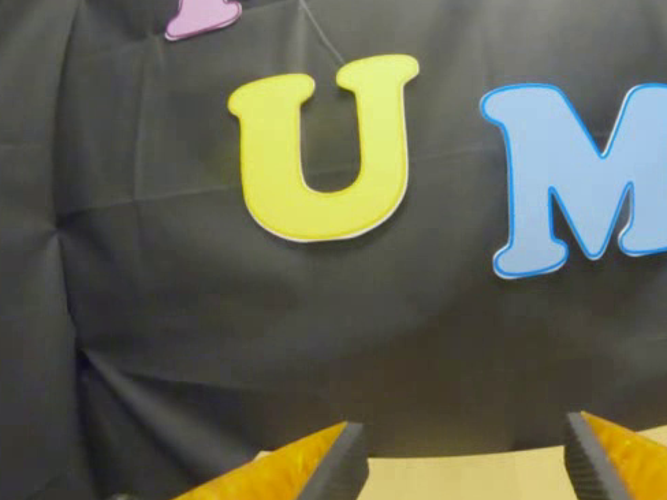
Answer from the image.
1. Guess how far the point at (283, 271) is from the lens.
about 0.678 m
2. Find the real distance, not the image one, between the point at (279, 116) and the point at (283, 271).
about 0.268 m
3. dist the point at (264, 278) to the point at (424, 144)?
about 0.337 m
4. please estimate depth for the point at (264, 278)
about 0.690 m
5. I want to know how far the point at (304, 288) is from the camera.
about 0.673 m
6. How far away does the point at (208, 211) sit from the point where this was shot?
about 0.709 m
